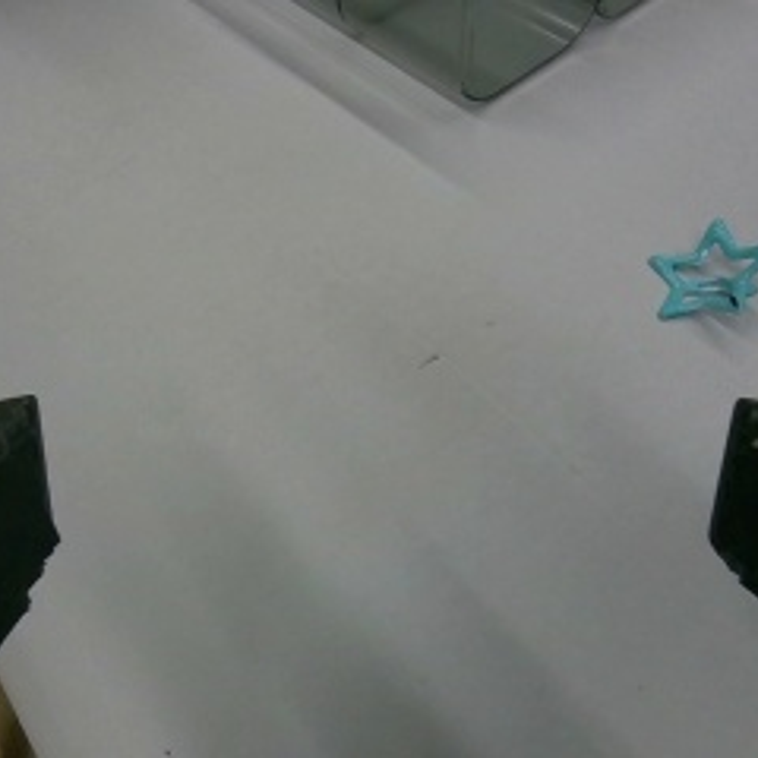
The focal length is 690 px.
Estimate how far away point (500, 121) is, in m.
0.214
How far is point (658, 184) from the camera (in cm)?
19.3
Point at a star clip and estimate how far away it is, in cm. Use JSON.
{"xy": [715, 292], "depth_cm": 16.8}
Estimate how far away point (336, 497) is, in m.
0.156
